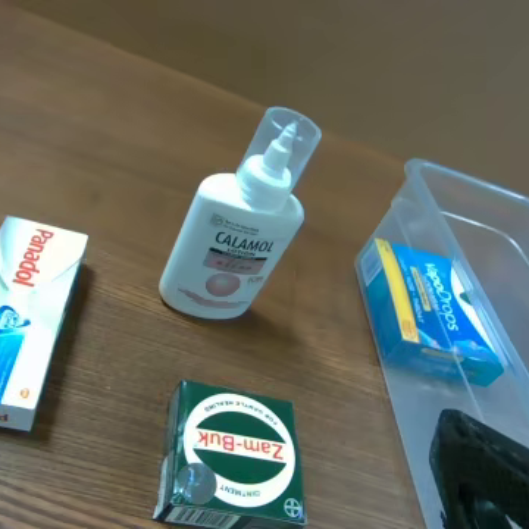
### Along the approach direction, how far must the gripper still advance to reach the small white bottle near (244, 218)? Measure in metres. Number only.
0.166

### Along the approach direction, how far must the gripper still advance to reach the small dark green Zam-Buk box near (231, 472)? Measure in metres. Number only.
0.083

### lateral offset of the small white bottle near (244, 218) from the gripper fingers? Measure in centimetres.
2.1 right

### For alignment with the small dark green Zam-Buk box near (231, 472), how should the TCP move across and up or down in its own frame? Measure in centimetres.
1.3 right, then 10.9 down

